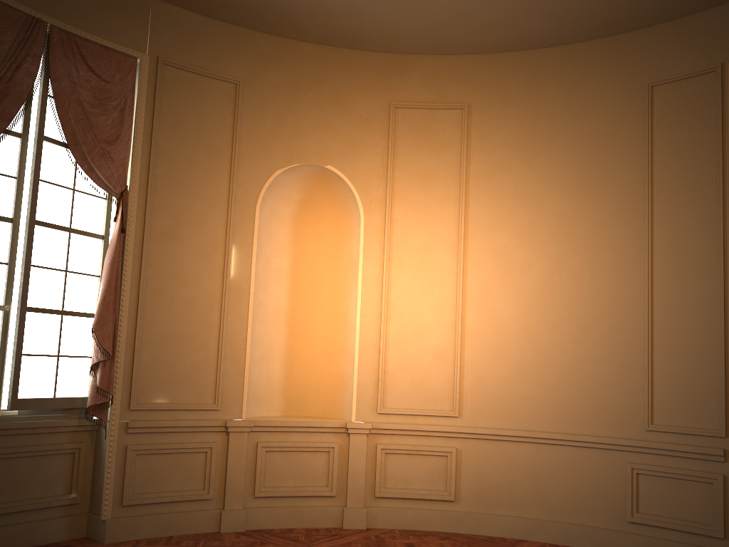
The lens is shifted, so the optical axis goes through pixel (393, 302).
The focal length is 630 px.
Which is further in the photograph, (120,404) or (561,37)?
(561,37)

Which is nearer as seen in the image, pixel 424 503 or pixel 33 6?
pixel 33 6

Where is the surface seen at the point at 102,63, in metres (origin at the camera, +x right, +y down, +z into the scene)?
(-2.22, -1.82, 4.82)

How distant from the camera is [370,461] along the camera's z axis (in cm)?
547

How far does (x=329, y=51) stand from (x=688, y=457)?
14.9ft

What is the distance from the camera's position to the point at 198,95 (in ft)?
17.3

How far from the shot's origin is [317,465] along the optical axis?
17.7 ft

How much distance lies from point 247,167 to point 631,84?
3311mm

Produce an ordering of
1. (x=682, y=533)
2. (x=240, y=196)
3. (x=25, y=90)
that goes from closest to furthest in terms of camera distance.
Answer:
1. (x=25, y=90)
2. (x=682, y=533)
3. (x=240, y=196)

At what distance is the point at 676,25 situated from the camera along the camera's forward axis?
5.10m

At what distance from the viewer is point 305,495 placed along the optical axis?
533 centimetres

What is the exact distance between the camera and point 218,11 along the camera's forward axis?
17.3 feet

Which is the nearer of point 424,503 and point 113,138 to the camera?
point 113,138

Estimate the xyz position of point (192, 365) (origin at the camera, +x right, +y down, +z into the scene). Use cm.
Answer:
(-162, 51, 510)

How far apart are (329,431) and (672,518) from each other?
109 inches

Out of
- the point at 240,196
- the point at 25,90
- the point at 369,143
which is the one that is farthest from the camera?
the point at 369,143

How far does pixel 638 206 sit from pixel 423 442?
266 cm

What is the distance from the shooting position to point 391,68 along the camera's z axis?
19.1 ft

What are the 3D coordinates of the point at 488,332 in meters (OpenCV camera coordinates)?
(0.83, 0.26, 5.50)

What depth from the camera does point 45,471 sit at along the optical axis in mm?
4608

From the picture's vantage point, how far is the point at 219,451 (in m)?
5.15

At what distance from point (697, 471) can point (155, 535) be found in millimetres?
4096

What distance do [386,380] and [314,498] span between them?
1.17m
